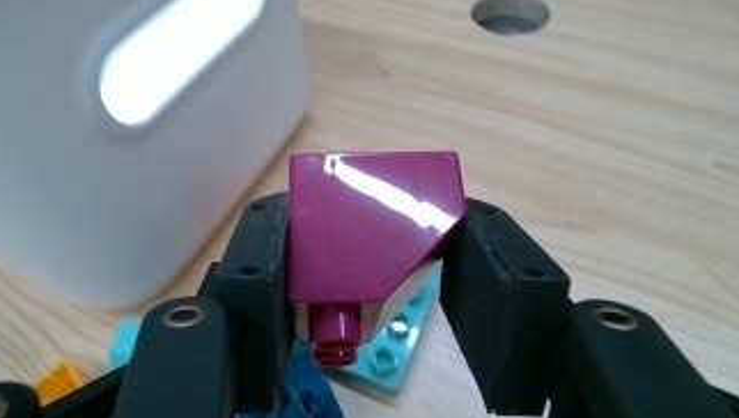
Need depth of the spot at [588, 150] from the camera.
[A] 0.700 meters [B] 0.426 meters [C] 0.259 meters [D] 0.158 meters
C
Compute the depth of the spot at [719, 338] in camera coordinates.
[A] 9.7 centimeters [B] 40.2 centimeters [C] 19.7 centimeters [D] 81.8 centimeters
C
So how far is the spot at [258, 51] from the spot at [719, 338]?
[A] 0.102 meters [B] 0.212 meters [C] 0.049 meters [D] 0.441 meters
B
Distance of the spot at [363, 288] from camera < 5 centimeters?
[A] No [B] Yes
A
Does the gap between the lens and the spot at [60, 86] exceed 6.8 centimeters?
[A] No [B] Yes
B
